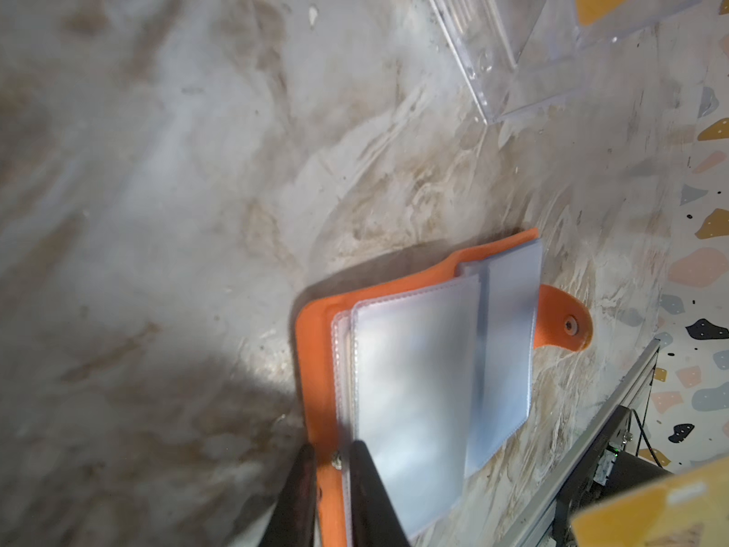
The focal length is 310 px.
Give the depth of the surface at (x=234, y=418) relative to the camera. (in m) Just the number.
0.076

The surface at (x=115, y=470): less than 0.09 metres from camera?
Yes.

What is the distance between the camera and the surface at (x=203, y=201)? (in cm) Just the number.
6.5

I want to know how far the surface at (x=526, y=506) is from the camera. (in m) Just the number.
0.260

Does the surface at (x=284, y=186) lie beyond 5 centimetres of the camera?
Yes.

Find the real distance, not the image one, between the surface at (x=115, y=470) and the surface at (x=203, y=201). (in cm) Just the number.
5.8

